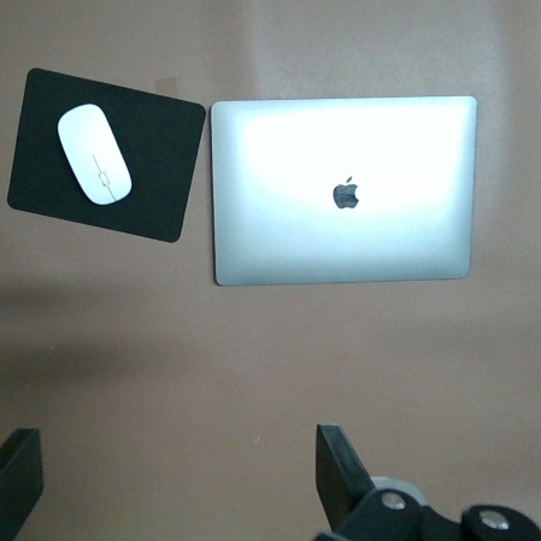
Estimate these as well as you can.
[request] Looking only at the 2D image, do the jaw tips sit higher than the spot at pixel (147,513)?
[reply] yes
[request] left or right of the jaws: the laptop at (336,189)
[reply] right
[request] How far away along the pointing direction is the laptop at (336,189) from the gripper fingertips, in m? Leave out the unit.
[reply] 0.382
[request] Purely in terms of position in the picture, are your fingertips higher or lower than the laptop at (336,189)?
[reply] lower
